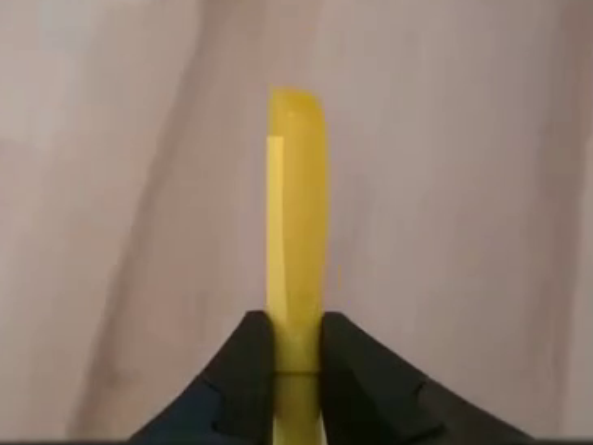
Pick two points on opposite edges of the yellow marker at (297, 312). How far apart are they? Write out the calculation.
Actual span ≈ 1.1 cm
Edges: (267, 312), (322, 312)
Span in pixels = 322 - 267 = 55 px
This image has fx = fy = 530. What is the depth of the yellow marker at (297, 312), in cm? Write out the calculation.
Depth = focal length × actual span / span in pixels = 530 × 1.1 / 55 = 10.6 cm
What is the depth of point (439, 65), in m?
0.183
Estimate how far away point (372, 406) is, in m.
0.068
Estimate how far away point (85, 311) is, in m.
0.177
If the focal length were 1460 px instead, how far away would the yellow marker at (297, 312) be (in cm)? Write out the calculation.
Depth = focal length × actual span / span in pixels = 1460 × 1.1 / 55 = 29.2 cm
